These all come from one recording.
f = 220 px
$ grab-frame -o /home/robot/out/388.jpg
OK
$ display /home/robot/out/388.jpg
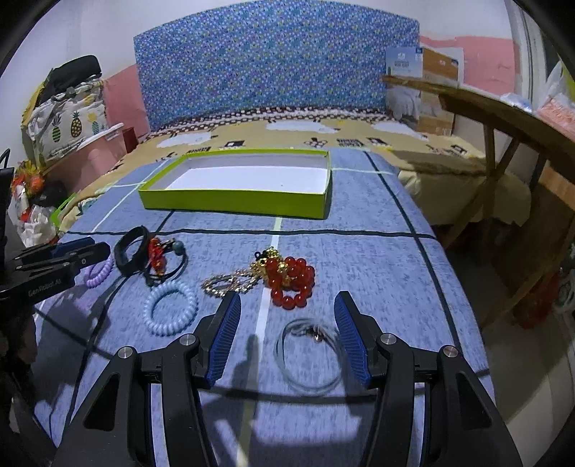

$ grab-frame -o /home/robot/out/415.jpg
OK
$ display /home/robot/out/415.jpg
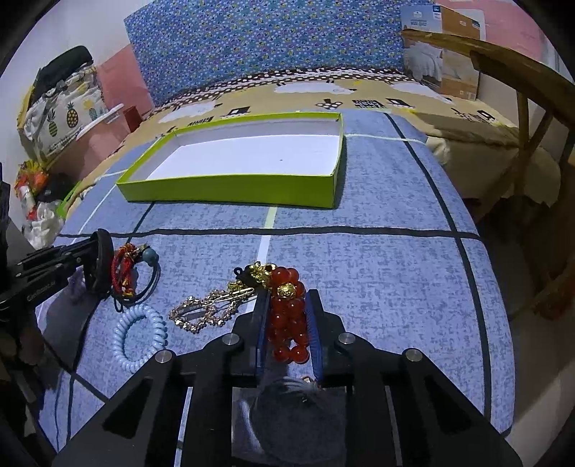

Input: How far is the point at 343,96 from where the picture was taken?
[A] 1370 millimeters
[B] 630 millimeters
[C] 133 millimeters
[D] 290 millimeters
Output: [B] 630 millimeters
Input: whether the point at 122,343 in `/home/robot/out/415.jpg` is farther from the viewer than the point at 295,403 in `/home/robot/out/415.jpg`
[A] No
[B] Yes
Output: [B] Yes
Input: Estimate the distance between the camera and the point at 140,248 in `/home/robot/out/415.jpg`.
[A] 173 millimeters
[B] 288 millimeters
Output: [A] 173 millimeters
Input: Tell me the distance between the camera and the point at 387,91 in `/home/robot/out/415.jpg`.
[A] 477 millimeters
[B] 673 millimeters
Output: [B] 673 millimeters
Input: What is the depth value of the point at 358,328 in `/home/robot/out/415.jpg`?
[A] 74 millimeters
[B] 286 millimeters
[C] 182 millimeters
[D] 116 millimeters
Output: [D] 116 millimeters
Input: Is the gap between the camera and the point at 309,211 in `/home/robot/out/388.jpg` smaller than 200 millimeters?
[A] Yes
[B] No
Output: [B] No
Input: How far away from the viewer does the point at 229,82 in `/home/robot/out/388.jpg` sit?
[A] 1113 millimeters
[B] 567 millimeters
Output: [A] 1113 millimeters
